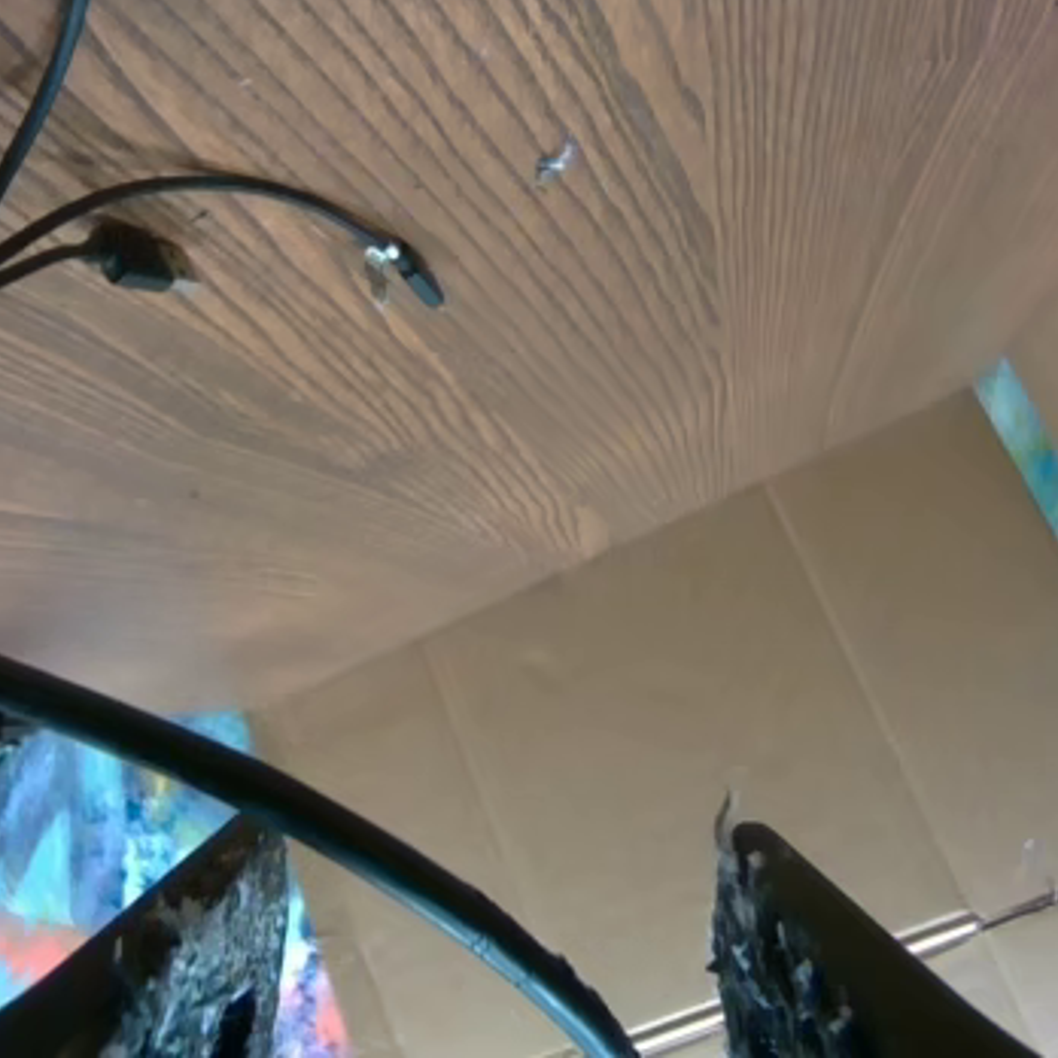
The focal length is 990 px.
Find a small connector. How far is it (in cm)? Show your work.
Position in the image: (141, 262)
Edges: (92, 256), (186, 256)
Apparent span = 186 - 92 = 94 px
Real span ≈ 2.6 cm
Distance from the camera = focal length · real span / apparent span = 990 · 2.6 / 94 = 27.4 cm
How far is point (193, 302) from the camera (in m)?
0.294
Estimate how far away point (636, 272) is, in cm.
39.6
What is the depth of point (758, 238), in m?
0.414
